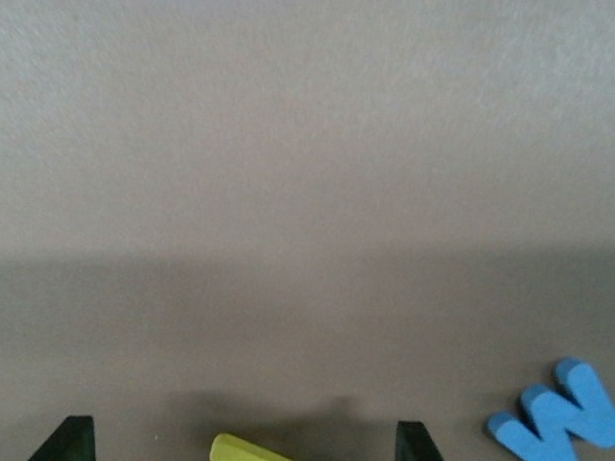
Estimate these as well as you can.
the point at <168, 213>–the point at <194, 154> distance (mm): 21
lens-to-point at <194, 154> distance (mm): 170
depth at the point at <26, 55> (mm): 163
